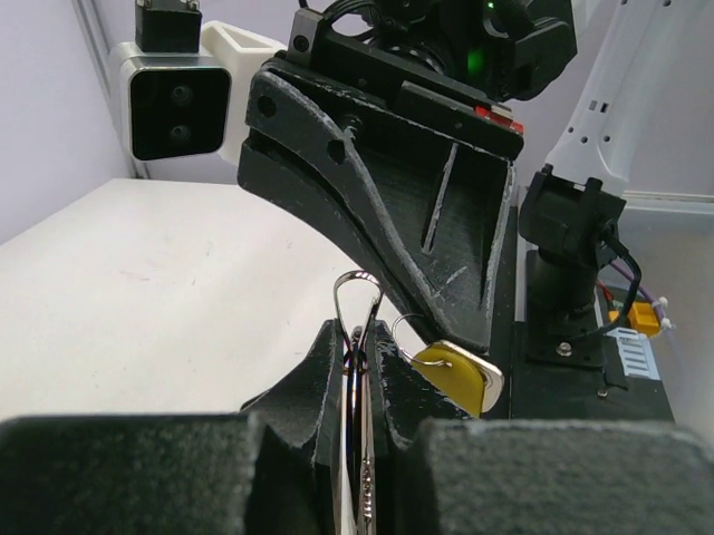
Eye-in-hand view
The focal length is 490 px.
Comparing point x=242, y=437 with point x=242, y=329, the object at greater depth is point x=242, y=329.
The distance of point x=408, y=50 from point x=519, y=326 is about 35.1 cm.
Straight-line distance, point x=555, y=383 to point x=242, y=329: 31.8 cm.
